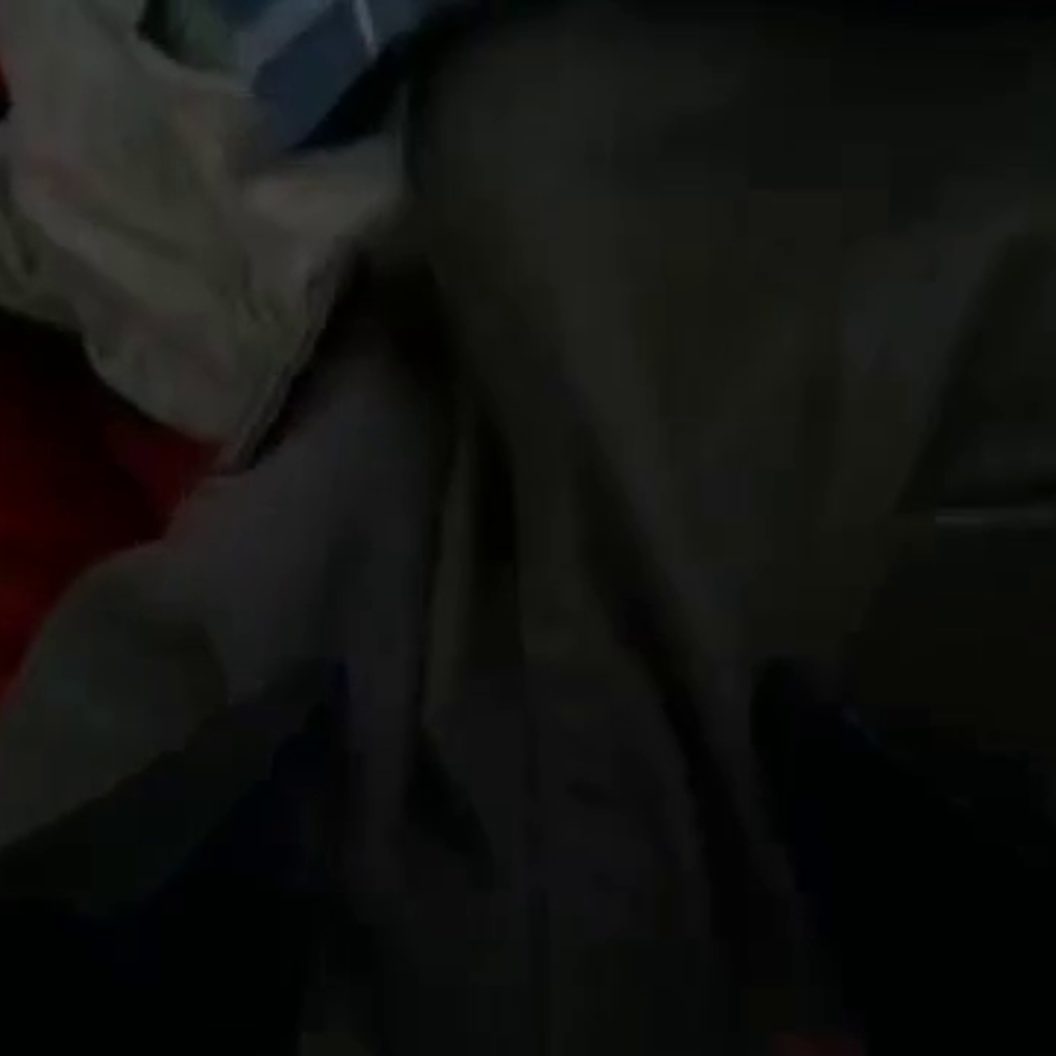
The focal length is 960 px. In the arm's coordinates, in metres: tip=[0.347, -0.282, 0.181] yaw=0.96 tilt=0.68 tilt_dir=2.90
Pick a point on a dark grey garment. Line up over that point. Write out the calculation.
Dark grey garment: pixel (705, 382)
Where the gripper would land: (571, 699)
Gap right in the image ≈ 0.018 m
Gap up in the image ≈ 0.041 m
Image right, in the arm's axes = (cos(yaw), sin(yaw)) = (cos(0.96), sin(0.96)) = (0.574, 0.819)
Image up, in the arm's axes = (-sin(yaw), cos(yaw)) = (-0.819, 0.574)
Move = gap right * image right + gap up * image up = 0.018 * (0.574, 0.819) + 0.041 * (-0.819, 0.574) = (-0.023, 0.038) m
Target = tip + move = (0.347, -0.282) + (-0.023, 0.038) = (0.324, -0.244) m
Distance to move = sqrt((-0.023)^2 + 0.038^2) = 0.044 m
Lined up to begin with (within 0.02 m)? 0.044 >= 0.02, so no
